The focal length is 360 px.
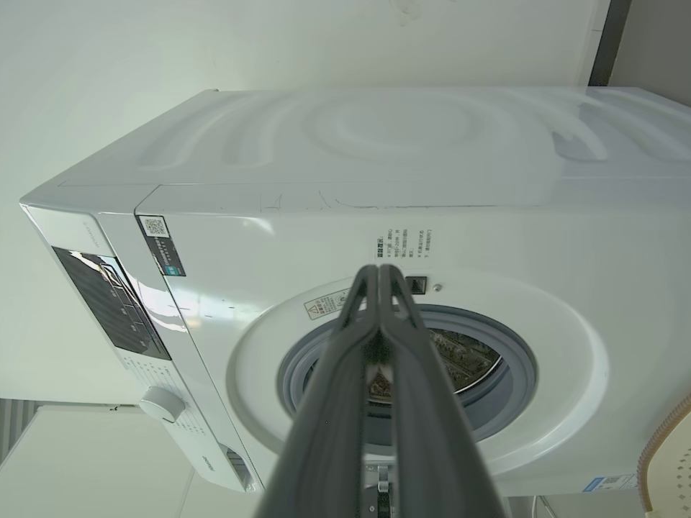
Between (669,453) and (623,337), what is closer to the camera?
(623,337)

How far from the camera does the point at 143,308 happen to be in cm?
38.7

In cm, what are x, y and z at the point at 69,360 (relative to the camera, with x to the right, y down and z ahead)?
(-110.8, 40.7, 149.5)

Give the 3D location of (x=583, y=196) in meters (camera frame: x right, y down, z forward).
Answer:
(0.206, -0.054, 0.288)

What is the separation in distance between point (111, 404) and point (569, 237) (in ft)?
6.31

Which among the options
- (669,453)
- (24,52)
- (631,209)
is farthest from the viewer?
(24,52)

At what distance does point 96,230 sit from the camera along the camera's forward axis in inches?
13.04

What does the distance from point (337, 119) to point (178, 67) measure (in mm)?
535

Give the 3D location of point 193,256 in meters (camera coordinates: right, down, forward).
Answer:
(-0.137, -0.003, 0.335)

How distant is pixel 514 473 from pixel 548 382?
0.754 feet

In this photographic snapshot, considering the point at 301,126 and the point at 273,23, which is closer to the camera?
the point at 301,126

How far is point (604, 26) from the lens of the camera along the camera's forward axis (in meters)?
0.69

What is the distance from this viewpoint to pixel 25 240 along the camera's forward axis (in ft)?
3.78

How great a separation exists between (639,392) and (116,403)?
1.89 metres

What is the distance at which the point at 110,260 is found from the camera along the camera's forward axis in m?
0.35

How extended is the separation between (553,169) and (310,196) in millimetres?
243

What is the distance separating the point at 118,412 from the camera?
1559mm

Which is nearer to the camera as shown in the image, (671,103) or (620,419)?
(620,419)

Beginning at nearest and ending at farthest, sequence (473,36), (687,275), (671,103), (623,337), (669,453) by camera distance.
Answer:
1. (687,275)
2. (623,337)
3. (669,453)
4. (671,103)
5. (473,36)

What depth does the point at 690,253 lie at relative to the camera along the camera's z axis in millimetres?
294

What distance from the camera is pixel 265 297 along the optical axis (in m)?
0.36

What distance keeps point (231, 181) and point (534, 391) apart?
1.512 ft

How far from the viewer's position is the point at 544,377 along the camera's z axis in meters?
0.45
